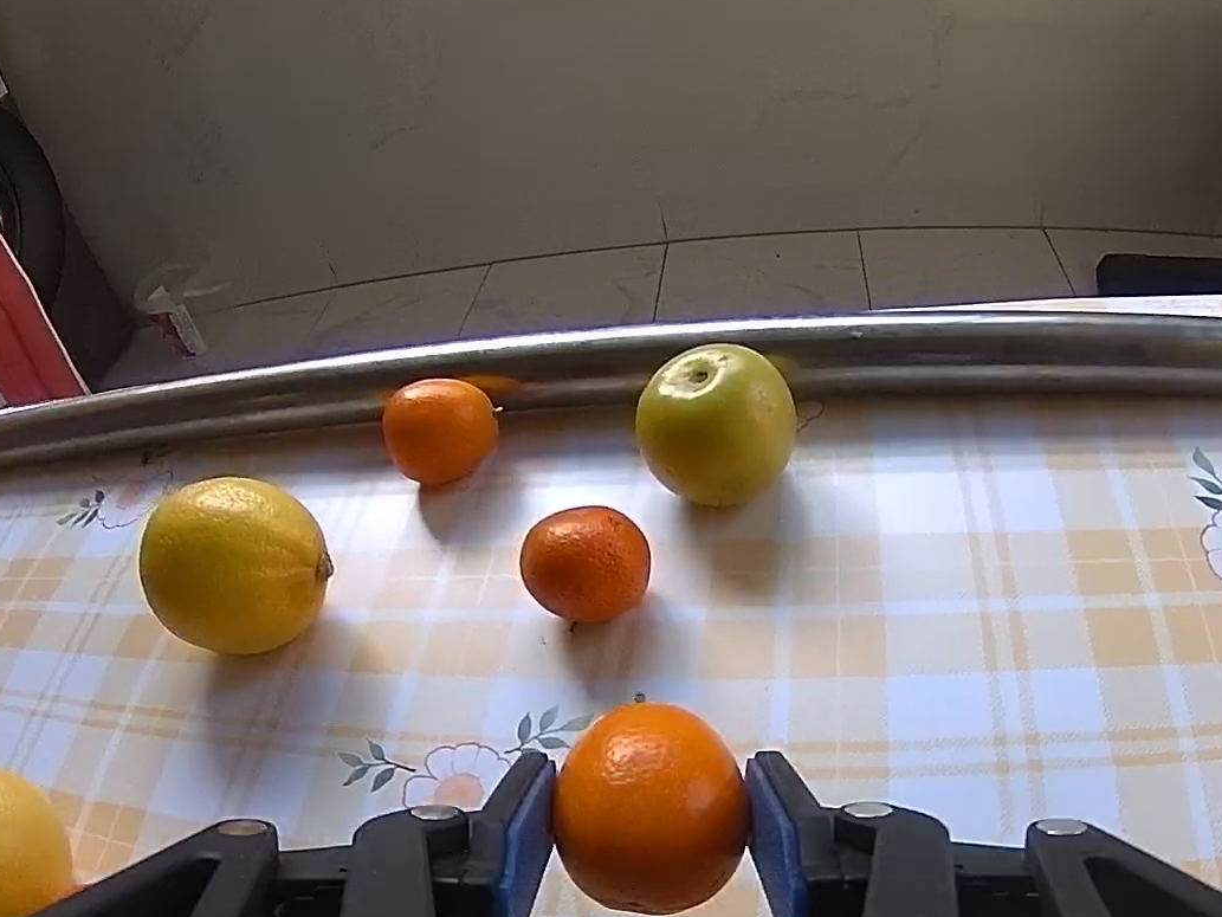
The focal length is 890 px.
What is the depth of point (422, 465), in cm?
28.8
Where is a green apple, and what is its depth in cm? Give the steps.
Position in the image: (719, 406)
Opposite edges: (660, 481), (774, 366)
Apparent span = sqrt((774 - 660)^2 + (481 - 366)^2) = 162 px
Real span: about 4.7 cm
Depth = focal length * real span / apparent span = 890 * 4.7 / 162 = 25.8 cm
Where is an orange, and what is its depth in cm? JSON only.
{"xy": [647, 801], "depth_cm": 12.1}
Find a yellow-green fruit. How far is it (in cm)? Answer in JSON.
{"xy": [233, 556], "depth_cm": 23.1}
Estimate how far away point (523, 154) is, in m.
1.232
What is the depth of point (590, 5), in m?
1.044
